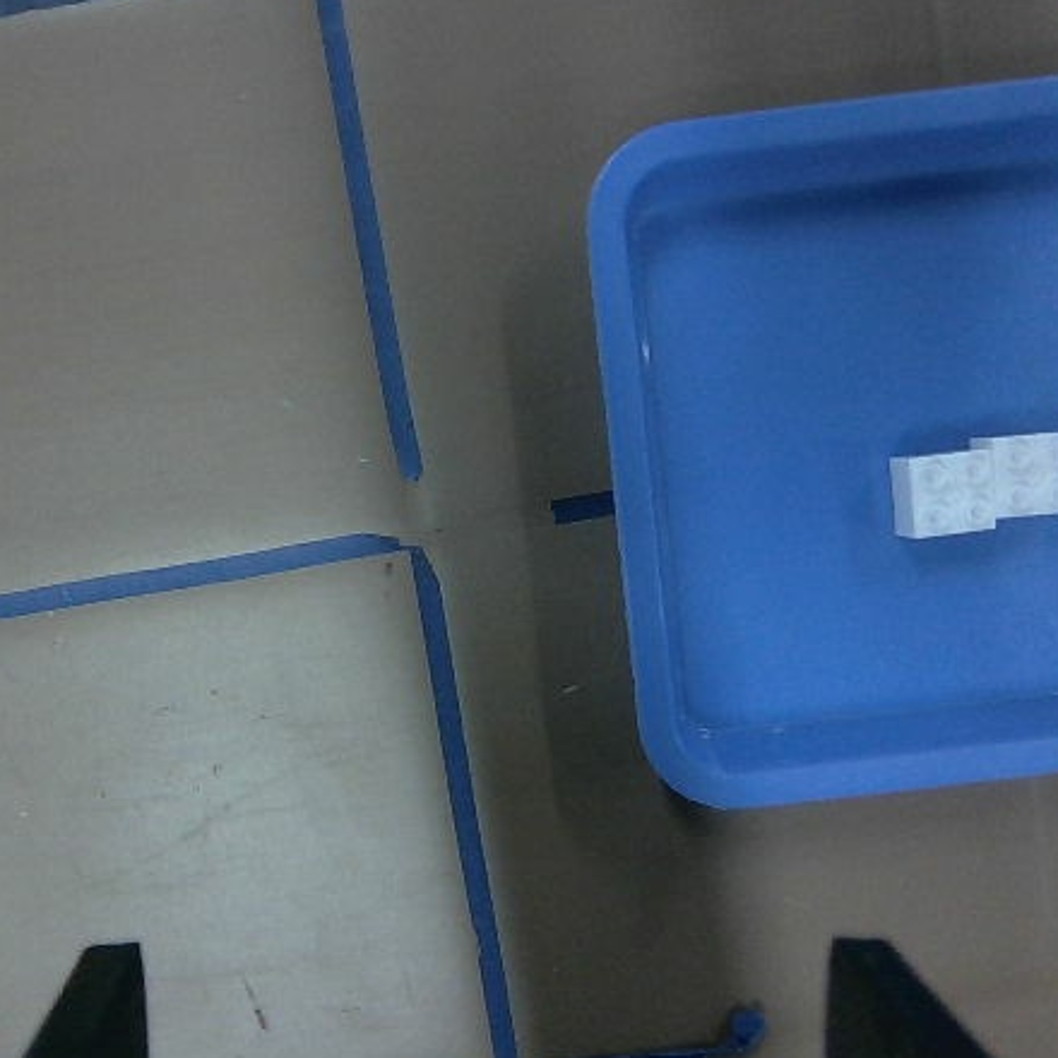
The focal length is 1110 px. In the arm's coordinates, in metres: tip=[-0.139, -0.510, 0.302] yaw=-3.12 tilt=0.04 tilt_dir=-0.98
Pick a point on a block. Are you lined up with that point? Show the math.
Block: pixel (941, 494)
Where the gripper would land: (449, 631)
Error right in the picture ≈ 0.194 m
Error up in the picture ≈ 0.056 m
Picture right, in the arm's axes = (cos(yaw), sin(yaw)) = (cos(-3.12), sin(-3.12)) = (-1.000, -0.022)
Picture up, in the arm's axes = (-sin(yaw), cos(yaw)) = (0.022, -1.000)
Move = error right · picture right + error up · picture up = 0.194 · (-1.000, -0.022) + 0.056 · (0.022, -1.000) = (-0.193, -0.060) m
Goal = tip + move = (-0.139, -0.510) + (-0.193, -0.060) = (-0.332, -0.570) m
Distance to move = √((-0.193)² + (-0.060)²) = 0.202 m
Lined up (within 0.02 m)? 0.202 ≥ 0.02, so no
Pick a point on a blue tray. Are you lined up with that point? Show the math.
Blue tray: pixel (840, 289)
Where the gripper would land: (449, 631)
Error right in the picture ≈ 0.161 m
Error up in the picture ≈ 0.140 m
Picture right, in the arm's axes = (cos(yaw), sin(yaw)) = (cos(-3.12), sin(-3.12)) = (-1.000, -0.022)
Picture up, in the arm's axes = (-sin(yaw), cos(yaw)) = (0.022, -1.000)
Move = error right · picture right + error up · picture up = 0.161 · (-1.000, -0.022) + 0.140 · (0.022, -1.000) = (-0.158, -0.144) m
Goal = tip + move = (-0.139, -0.510) + (-0.158, -0.144) = (-0.297, -0.654) m
Distance to move = √((-0.158)² + (-0.144)²) = 0.214 m
Lined up (within 0.02 m)? 0.214 ≥ 0.02, so no
